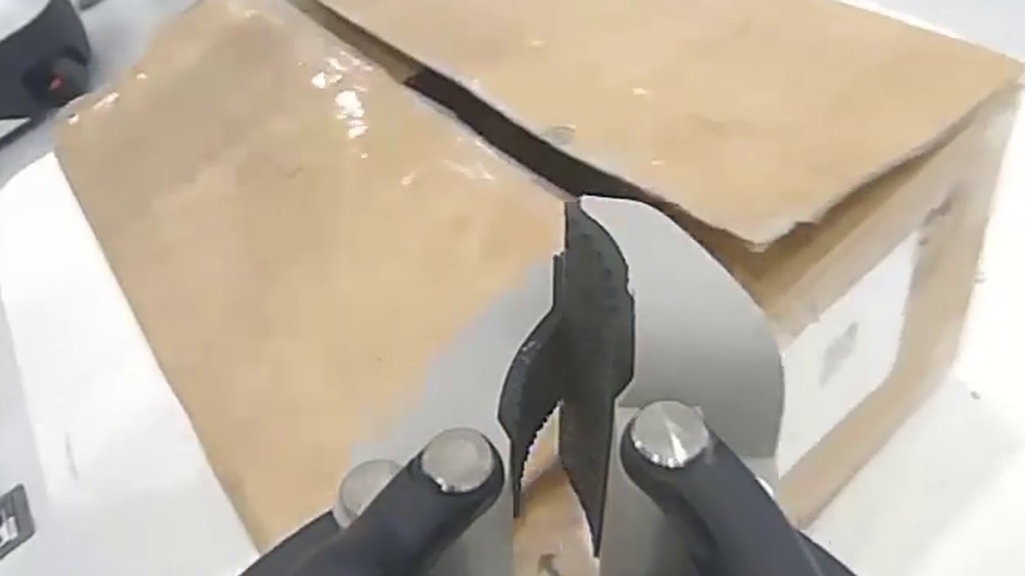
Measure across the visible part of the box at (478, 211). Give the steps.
Actual size ≈ 31.2 cm
Edges: (93, 229), (993, 189)
Size in pixels = √((993 − 93)² + (229 − 189)²) = 901 px
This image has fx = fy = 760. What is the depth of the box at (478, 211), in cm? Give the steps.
Depth = focal length × actual size ÷ size in pixels = 760 × 31.2 ÷ 901 = 26.3 cm
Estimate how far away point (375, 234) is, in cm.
23.2
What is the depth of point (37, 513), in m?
1.164
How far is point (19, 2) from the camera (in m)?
1.842
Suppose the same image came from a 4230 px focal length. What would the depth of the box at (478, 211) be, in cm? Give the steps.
Depth = focal length × actual size ÷ size in pixels = 4230 × 31.2 ÷ 901 = 146.5 cm
